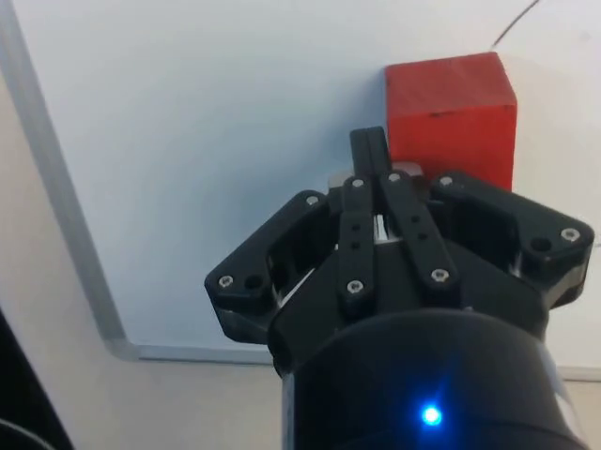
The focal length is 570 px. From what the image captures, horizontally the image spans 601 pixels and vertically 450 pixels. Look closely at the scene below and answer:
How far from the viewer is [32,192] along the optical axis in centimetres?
34.6

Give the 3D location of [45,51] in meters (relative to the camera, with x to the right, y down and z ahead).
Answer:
(-0.125, -0.090, 0.281)

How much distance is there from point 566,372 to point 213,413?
0.892 feet

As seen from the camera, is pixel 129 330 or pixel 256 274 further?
pixel 129 330

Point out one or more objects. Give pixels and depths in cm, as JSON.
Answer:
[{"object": "cube", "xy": [452, 108], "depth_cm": 21.4}]

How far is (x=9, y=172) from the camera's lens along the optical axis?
1.108 feet

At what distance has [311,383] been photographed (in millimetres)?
125

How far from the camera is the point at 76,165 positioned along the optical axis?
32.3cm

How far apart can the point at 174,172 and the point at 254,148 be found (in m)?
0.049

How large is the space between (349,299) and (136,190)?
22.2 centimetres

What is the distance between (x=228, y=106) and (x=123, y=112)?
0.184 ft

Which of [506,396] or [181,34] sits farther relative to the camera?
[181,34]

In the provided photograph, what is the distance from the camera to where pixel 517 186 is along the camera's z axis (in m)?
0.305

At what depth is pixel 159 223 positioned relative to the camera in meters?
0.345

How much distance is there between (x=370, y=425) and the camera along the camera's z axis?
0.355 ft

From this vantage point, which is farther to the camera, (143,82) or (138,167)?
(138,167)

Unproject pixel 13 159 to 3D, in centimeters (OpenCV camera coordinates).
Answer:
(-16.6, -4.3, 33.2)

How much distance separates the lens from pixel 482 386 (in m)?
0.111
